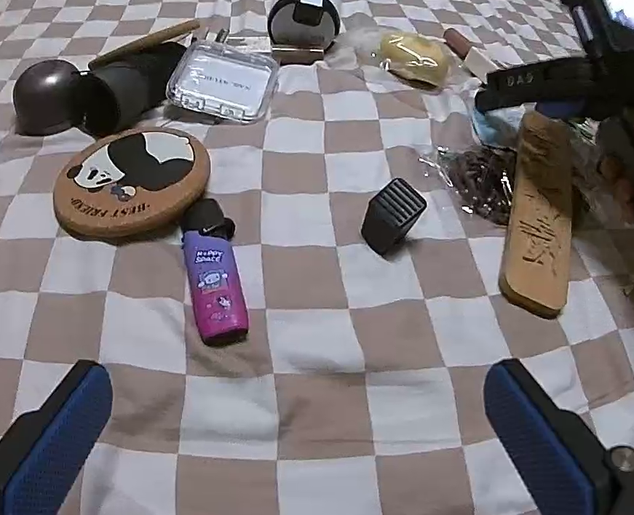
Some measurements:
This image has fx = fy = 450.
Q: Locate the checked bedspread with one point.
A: (299, 437)
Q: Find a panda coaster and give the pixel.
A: (132, 182)
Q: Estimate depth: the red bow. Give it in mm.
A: Red bow not found
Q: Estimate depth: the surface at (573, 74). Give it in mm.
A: 210
